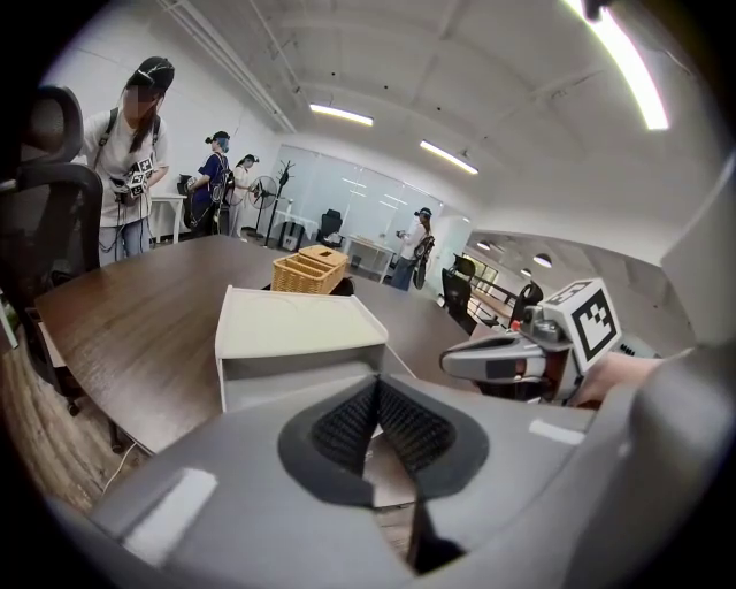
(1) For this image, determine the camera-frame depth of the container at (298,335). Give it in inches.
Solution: 9 in
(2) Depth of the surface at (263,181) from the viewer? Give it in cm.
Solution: 311 cm
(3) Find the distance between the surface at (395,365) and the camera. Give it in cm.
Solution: 27 cm
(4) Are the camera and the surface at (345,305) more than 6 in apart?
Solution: Yep
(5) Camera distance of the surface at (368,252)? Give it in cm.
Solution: 389 cm
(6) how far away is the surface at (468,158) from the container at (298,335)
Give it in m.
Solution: 4.86 m
